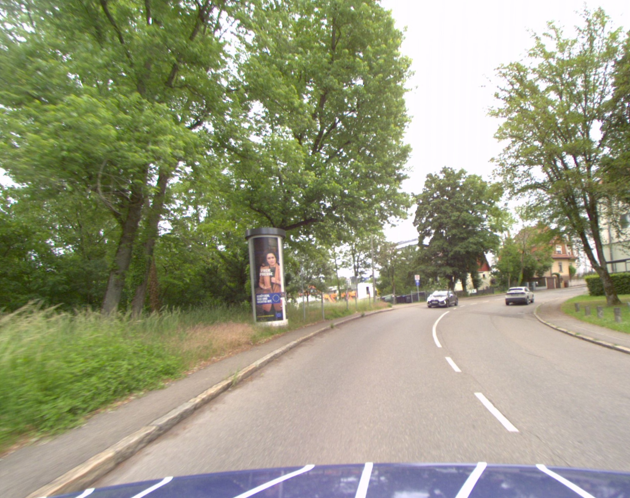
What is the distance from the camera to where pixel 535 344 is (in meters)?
9.07

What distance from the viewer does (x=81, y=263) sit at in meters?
20.6

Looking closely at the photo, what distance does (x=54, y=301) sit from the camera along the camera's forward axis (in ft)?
69.0

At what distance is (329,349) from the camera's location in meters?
9.44

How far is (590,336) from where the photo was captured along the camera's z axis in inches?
366

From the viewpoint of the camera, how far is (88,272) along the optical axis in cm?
1967

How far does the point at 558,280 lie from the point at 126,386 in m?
63.4

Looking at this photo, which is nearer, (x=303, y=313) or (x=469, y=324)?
(x=469, y=324)

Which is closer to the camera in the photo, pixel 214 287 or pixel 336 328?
pixel 336 328

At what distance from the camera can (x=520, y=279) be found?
4686 centimetres

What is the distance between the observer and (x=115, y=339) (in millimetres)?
6158

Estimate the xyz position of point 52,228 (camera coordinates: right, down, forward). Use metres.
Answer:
(-14.49, -0.95, 22.12)

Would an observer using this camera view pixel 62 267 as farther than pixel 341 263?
No

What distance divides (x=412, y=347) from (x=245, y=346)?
4.88 m

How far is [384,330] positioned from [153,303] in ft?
44.9

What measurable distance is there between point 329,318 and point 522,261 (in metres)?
42.6

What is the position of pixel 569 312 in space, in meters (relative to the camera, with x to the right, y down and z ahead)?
(13.61, 3.26, 15.61)

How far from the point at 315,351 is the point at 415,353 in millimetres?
2874

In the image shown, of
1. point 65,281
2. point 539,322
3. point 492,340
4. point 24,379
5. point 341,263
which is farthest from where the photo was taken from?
point 341,263

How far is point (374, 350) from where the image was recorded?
9065 millimetres

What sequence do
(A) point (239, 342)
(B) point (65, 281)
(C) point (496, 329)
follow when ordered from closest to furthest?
(A) point (239, 342), (C) point (496, 329), (B) point (65, 281)

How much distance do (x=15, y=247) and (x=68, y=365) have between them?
19895 millimetres

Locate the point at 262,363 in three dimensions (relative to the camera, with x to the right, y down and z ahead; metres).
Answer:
(-1.11, 2.57, 7.52)
